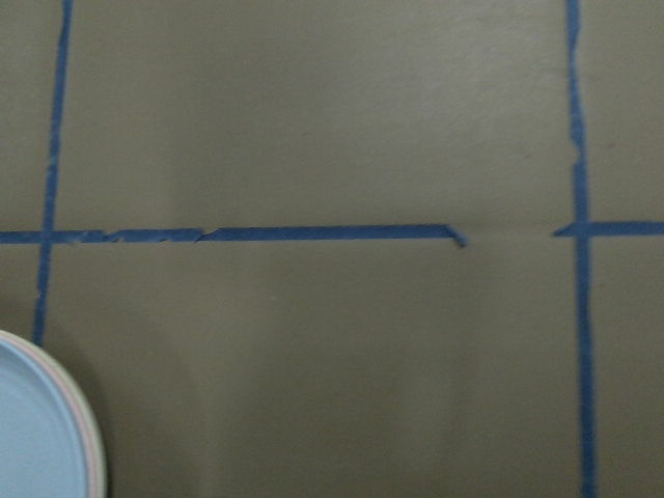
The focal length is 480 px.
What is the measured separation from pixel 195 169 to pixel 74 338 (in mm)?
158

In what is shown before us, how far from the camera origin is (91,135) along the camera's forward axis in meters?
0.386

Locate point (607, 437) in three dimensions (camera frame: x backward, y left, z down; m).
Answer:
(-0.313, -0.180, 0.125)

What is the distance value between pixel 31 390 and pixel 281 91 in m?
0.286

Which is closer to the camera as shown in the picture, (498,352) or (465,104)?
(498,352)

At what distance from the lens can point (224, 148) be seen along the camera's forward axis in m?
0.371

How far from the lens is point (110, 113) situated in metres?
0.386

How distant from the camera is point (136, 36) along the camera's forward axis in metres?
0.393

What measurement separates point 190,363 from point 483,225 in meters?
0.235

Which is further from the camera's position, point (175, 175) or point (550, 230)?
point (175, 175)

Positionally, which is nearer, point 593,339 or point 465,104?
point 593,339

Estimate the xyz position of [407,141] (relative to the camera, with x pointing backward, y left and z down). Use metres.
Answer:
(-0.354, -0.055, -0.078)

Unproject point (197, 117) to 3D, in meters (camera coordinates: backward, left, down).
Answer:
(-0.377, 0.107, -0.102)

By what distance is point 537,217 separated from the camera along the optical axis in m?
0.336

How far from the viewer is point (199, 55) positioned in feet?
1.259

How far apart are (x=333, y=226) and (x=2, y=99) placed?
302 mm

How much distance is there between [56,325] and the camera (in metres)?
0.367

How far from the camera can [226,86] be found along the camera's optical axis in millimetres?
377

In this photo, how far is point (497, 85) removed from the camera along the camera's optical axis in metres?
0.351

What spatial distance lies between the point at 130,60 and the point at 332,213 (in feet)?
0.692

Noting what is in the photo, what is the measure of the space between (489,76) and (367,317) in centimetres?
19.8
